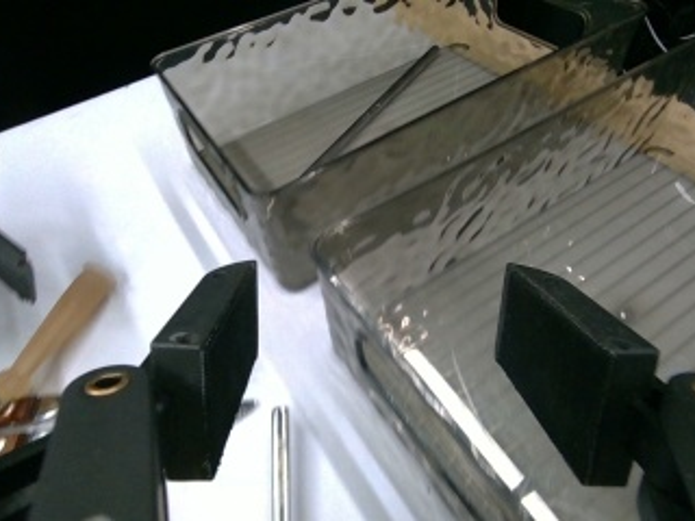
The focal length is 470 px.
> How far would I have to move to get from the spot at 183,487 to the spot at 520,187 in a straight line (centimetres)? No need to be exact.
22 cm
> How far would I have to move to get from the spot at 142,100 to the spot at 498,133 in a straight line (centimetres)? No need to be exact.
30 cm
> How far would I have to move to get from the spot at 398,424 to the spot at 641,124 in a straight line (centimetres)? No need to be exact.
23 cm
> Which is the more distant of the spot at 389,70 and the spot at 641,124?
the spot at 389,70
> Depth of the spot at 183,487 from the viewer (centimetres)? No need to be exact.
20 cm
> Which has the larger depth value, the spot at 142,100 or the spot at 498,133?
the spot at 142,100
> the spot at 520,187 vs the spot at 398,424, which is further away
the spot at 520,187
